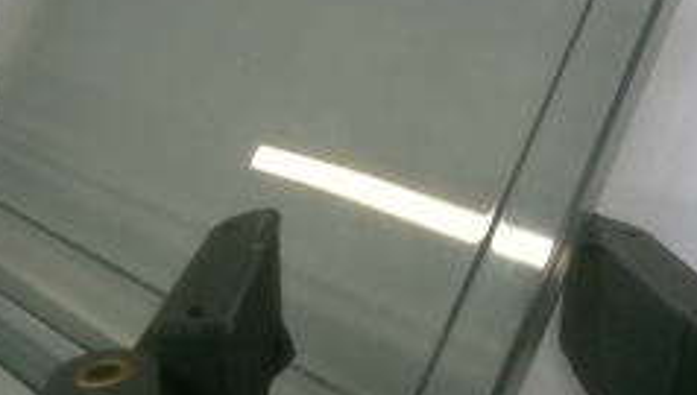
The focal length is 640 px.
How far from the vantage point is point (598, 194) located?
10.1 cm

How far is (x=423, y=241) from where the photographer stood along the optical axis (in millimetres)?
112

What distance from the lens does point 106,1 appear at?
200 millimetres

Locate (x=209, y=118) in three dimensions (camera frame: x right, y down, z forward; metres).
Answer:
(-0.036, -0.020, 0.166)

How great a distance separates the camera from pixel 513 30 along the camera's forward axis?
0.439 feet

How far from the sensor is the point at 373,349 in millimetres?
108

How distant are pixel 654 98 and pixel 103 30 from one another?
155 millimetres

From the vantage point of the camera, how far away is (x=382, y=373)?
0.343 feet

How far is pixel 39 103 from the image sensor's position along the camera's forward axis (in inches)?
7.70

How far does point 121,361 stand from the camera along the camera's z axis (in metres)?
0.068

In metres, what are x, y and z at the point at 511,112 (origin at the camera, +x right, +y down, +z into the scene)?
(0.030, -0.016, 0.117)

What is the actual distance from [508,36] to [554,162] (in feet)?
0.135

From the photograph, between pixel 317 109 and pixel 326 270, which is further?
pixel 317 109

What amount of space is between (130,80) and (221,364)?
13.4cm

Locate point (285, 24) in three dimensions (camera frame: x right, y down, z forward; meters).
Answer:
(-0.016, -0.044, 0.165)

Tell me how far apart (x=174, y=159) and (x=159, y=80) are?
0.027 m

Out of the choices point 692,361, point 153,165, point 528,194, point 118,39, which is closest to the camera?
point 692,361

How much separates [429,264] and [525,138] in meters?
0.027

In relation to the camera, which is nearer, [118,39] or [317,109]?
[317,109]

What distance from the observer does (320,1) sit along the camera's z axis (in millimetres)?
163

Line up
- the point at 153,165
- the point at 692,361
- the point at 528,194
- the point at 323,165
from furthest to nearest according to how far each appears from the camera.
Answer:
the point at 153,165, the point at 323,165, the point at 528,194, the point at 692,361

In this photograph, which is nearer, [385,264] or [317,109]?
[385,264]

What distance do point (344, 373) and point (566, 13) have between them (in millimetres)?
85
